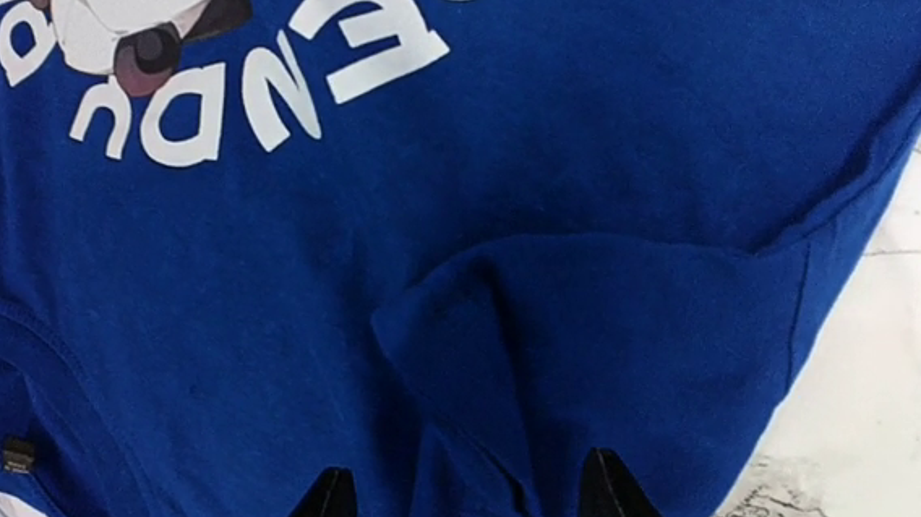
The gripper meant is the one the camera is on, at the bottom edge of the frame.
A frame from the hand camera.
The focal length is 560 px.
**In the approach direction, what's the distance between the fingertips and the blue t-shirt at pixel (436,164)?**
5.9 centimeters

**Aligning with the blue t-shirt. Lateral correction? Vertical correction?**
0.3 centimeters left; 4.1 centimeters up

